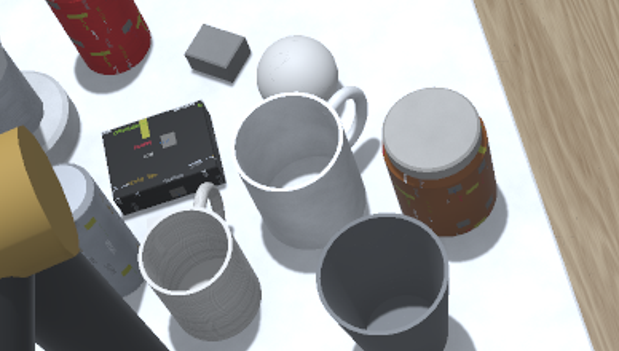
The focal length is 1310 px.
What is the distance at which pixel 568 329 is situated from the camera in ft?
3.098

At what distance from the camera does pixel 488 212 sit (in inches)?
39.05

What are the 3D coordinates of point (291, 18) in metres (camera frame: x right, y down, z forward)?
(-0.016, -0.137, 1.133)

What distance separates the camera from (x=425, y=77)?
1074mm

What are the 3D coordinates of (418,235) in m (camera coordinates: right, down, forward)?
(0.075, 0.041, 0.901)

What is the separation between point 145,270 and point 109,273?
5.8cm

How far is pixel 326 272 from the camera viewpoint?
2.947ft

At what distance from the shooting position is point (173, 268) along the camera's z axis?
1006 millimetres

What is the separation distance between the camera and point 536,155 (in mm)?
1889

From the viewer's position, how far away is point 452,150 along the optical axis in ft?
3.002

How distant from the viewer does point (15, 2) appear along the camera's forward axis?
47.70 inches

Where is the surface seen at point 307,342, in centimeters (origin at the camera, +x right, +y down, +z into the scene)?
(-0.2, 12.5, 98.2)

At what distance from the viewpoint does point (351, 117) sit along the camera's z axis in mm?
1071
